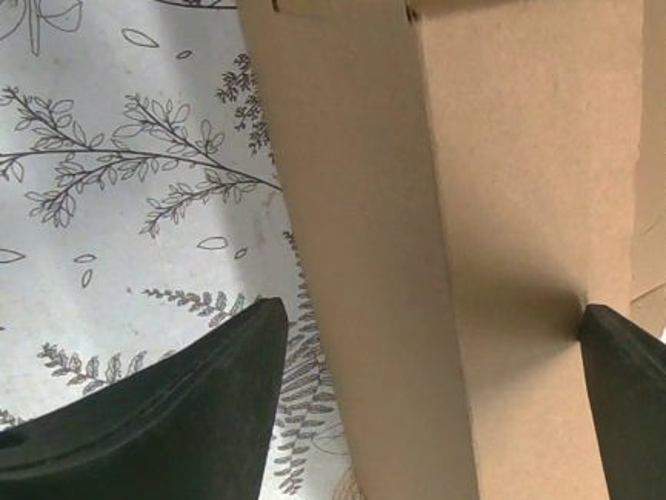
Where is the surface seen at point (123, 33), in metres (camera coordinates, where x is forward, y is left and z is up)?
(0.171, 0.050, 0.053)

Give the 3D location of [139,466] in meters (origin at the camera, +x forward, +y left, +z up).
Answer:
(0.083, 0.022, -0.025)

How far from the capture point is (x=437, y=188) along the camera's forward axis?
0.12m

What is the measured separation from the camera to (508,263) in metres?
0.13

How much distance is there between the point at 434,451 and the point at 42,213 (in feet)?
0.38

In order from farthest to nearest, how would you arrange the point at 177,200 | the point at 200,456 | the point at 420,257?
the point at 177,200 → the point at 420,257 → the point at 200,456

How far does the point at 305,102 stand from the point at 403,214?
0.04 m

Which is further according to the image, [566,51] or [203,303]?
[203,303]

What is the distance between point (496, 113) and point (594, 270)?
47 millimetres

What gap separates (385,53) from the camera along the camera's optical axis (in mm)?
116

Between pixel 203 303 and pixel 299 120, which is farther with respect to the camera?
pixel 203 303

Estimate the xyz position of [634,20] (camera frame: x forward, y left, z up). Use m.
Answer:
(0.118, -0.058, 0.044)

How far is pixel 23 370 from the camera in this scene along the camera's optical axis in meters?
0.19

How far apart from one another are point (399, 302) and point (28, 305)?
3.77 inches

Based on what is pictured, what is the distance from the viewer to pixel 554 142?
0.12 meters

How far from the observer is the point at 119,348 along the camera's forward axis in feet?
0.65

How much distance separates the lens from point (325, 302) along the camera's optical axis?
0.677 ft

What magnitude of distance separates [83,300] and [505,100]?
0.13 m

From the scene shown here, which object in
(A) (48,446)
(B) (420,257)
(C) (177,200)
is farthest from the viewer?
(C) (177,200)

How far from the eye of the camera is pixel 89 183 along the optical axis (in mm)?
179

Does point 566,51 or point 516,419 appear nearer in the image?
point 566,51

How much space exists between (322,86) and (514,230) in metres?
0.05

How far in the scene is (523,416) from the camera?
147 mm
